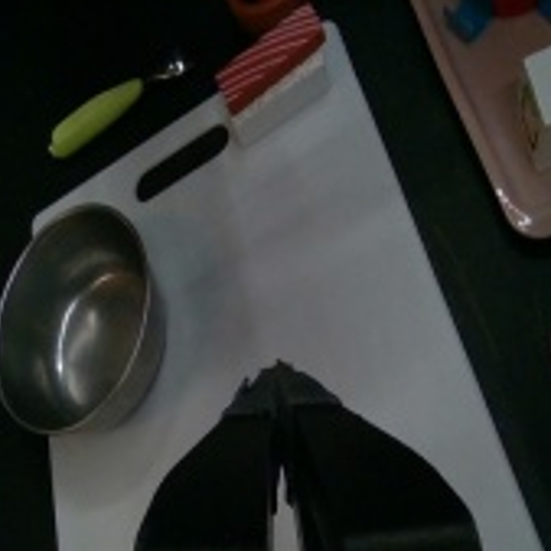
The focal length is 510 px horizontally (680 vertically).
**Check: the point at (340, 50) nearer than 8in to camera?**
Nope

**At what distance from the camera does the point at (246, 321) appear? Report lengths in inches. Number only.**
13.1

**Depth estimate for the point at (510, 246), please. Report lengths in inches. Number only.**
11.8

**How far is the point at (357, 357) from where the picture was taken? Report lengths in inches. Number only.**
11.9

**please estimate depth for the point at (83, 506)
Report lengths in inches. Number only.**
12.7

